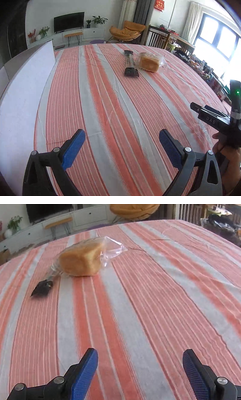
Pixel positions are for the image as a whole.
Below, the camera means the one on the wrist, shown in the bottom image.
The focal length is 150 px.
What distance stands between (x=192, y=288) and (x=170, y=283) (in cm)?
3.8

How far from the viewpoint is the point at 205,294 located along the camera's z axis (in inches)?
7.75

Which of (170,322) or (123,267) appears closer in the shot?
(170,322)

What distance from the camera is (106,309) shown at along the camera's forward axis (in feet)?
0.65

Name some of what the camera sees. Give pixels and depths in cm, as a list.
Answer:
- bread [81,262]: 24.0 cm

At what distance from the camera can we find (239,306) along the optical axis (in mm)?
170

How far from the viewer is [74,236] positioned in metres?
0.49

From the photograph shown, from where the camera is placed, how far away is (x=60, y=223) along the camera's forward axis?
2074 mm

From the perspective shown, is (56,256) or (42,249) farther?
(42,249)

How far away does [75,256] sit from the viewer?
237 mm

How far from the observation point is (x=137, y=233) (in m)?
0.42

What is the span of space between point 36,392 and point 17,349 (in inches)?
5.57

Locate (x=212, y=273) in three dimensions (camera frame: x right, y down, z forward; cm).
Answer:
(16.9, -5.6, 23.4)

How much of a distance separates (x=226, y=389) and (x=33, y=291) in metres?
0.30

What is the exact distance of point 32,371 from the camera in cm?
14.0

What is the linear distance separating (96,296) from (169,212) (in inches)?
95.44

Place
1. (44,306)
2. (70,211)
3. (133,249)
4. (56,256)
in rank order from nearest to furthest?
(44,306)
(56,256)
(133,249)
(70,211)

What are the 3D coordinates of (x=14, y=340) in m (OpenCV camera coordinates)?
(-0.165, 0.054, 0.178)
